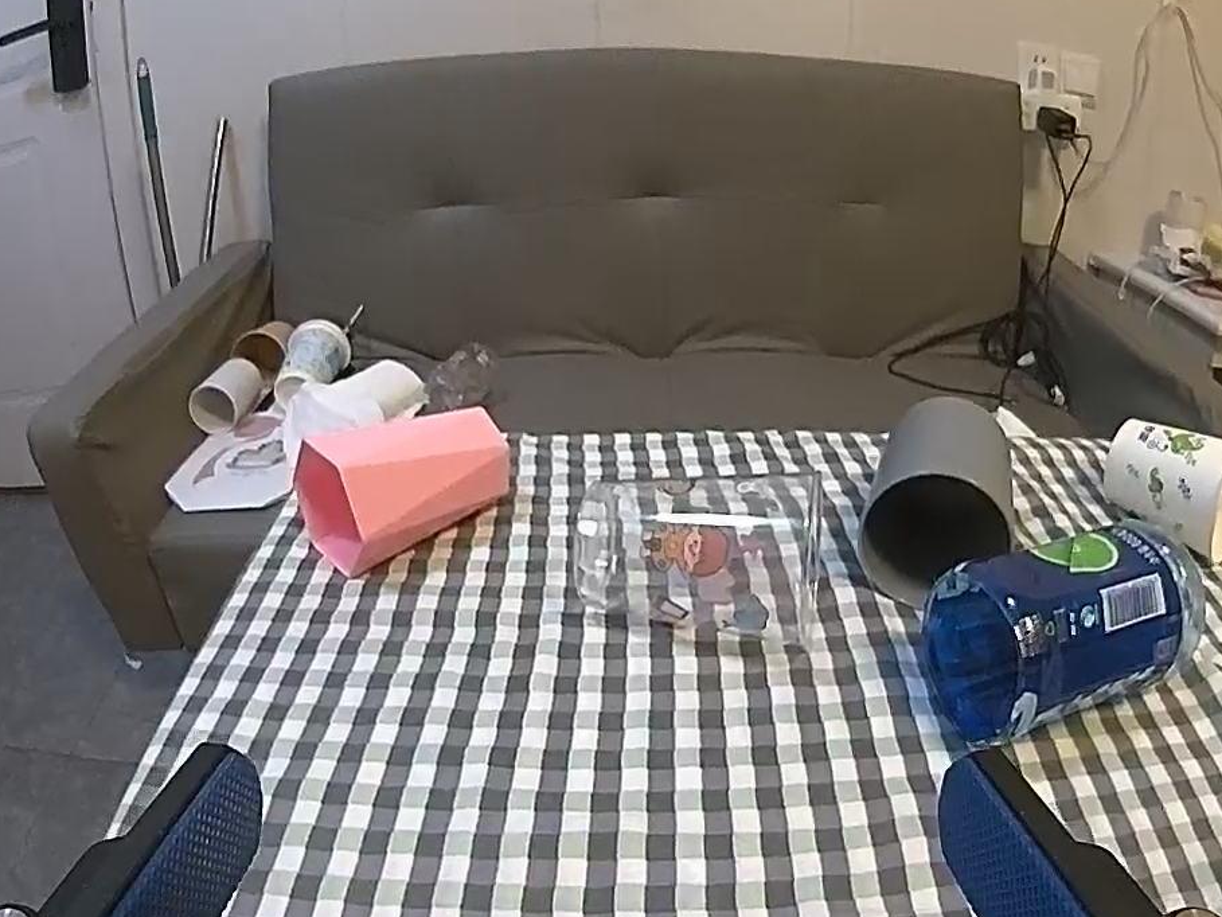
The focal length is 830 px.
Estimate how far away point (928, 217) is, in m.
1.112
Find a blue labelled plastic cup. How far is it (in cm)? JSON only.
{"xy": [1068, 628], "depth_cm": 25.2}
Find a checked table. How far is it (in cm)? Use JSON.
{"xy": [604, 877], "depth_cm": 24.3}
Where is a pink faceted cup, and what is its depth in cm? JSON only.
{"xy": [402, 487], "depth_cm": 37.4}
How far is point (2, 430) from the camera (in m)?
1.427
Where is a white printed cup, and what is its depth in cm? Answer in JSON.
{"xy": [1182, 473], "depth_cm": 36.7}
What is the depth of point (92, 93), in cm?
109.9
